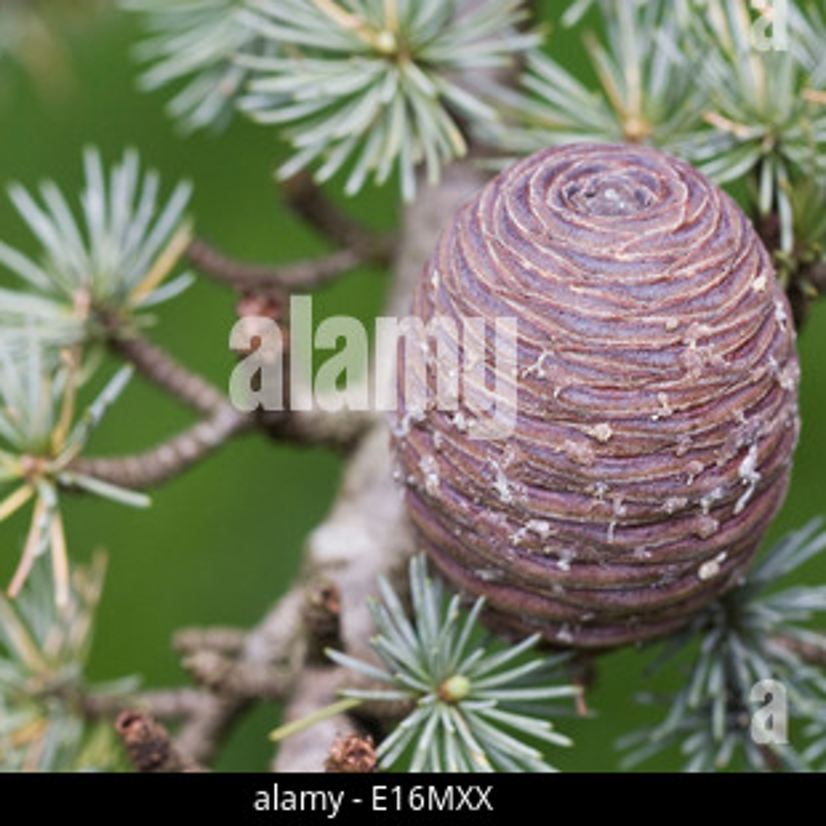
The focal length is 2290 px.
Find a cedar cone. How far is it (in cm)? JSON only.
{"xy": [598, 395], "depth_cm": 31.6}
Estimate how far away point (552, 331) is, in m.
0.32
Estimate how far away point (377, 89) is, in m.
0.37
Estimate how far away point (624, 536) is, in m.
0.33
